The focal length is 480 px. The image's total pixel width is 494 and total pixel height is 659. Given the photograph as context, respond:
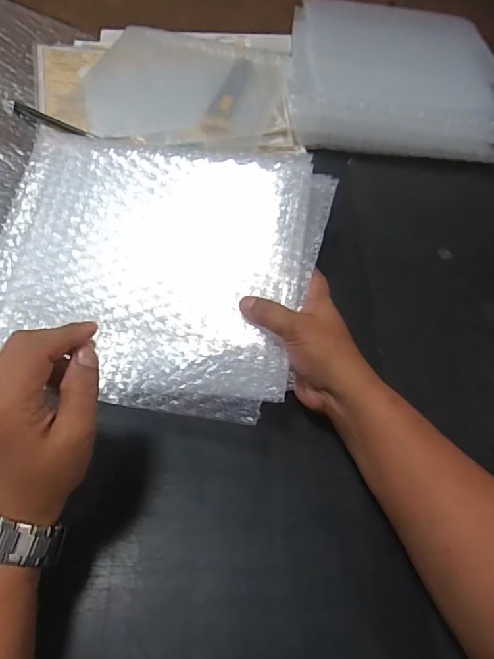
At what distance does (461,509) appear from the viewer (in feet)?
0.994

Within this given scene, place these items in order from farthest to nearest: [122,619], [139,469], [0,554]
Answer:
1. [139,469]
2. [122,619]
3. [0,554]

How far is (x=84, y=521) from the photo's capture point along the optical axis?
1.130ft

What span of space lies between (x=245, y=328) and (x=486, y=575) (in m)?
0.221

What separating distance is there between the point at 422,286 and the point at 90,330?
35.3 cm

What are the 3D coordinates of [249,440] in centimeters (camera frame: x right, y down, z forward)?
(0.2, 8.6, 37.7)

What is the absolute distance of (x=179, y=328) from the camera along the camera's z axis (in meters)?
0.395

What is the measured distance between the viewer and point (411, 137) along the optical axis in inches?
22.53

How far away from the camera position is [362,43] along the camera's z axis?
0.557 meters

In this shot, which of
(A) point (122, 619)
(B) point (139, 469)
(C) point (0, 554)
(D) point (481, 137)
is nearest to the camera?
(C) point (0, 554)

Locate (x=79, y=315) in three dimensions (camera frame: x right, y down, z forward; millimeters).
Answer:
(-139, -12, 393)

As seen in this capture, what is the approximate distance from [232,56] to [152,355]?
487mm

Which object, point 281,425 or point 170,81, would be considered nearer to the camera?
point 281,425

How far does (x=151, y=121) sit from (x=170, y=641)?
20.88 inches

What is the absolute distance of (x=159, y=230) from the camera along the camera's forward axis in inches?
16.56

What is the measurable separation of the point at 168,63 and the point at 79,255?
369mm

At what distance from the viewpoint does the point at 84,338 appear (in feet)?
0.901

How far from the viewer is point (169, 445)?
372 millimetres

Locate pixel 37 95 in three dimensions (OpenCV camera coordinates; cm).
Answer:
(-26.1, -29.1, 57.6)

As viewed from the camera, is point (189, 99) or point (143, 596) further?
point (189, 99)

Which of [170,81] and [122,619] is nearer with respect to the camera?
[122,619]

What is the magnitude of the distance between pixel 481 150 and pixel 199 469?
513 millimetres

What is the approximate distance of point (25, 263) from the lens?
0.407 metres
